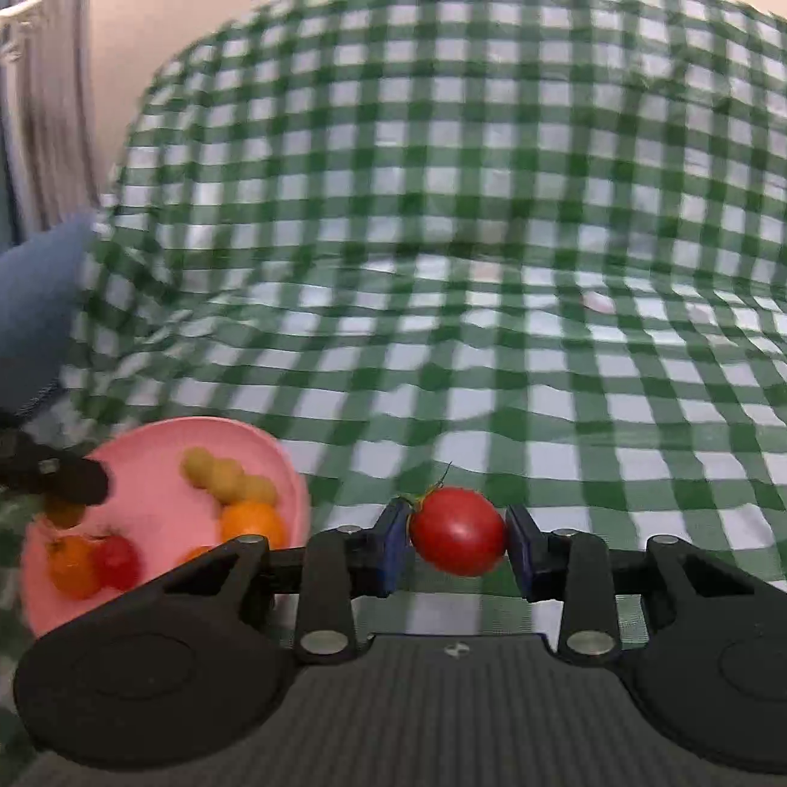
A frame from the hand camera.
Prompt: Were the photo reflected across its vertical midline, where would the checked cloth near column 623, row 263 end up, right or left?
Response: left

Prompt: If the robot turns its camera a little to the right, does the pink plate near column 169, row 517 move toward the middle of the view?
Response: no

